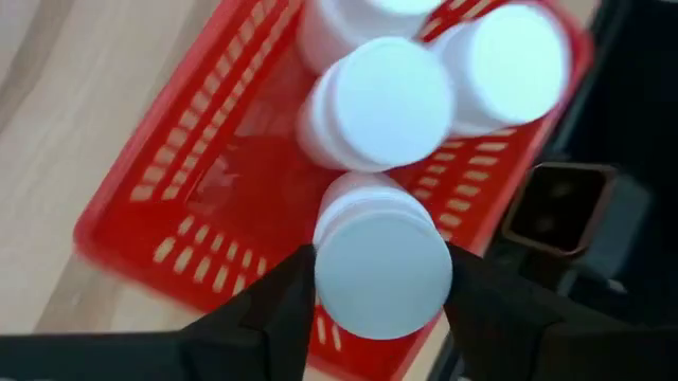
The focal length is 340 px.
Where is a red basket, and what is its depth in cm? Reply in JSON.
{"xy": [126, 212], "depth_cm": 10.4}
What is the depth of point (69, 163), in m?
0.142
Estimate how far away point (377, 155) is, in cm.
9.4
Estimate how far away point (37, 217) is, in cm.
14.1
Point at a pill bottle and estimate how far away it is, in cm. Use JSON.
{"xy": [382, 259], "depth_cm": 8.8}
